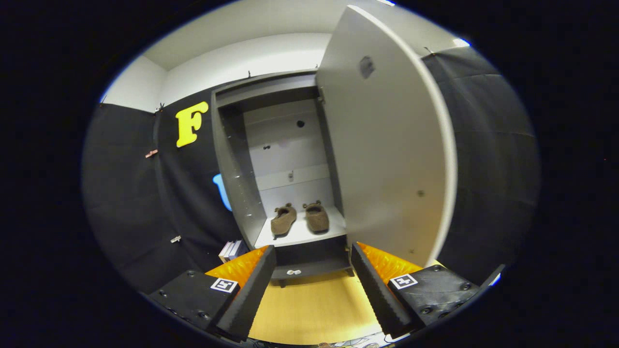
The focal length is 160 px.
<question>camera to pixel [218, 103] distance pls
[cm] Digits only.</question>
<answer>37.2</answer>
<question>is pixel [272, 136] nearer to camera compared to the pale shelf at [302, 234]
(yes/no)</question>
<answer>No</answer>
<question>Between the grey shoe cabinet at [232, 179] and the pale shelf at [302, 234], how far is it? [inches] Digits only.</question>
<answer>13.0</answer>
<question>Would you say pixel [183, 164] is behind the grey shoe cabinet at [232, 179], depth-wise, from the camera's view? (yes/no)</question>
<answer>Yes</answer>
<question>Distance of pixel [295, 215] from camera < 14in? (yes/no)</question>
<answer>No</answer>
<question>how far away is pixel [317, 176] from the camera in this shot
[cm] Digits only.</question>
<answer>75.4</answer>
